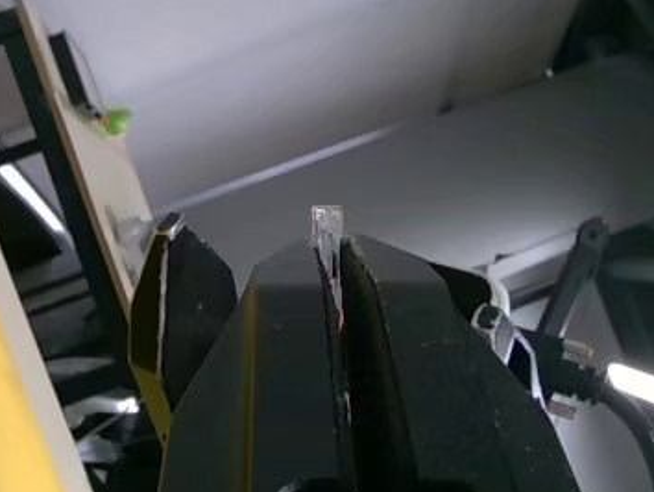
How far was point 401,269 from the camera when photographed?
3.29 inches

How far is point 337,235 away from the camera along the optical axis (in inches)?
4.05

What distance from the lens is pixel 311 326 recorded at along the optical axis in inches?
2.84

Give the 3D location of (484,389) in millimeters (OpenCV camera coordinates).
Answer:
(14, 13, 68)

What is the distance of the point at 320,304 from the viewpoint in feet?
0.25

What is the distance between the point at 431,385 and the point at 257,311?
0.061 ft

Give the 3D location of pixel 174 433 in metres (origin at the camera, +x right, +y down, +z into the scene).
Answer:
(-0.014, 0.017, 0.064)

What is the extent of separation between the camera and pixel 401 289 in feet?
0.26

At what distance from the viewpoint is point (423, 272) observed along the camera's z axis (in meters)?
0.08

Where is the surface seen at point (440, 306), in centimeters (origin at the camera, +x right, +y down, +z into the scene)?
(1.1, 0.6, 7.7)

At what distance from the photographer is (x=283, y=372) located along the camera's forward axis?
0.07 meters

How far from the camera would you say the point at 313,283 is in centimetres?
8.0

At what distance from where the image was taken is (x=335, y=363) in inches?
2.67
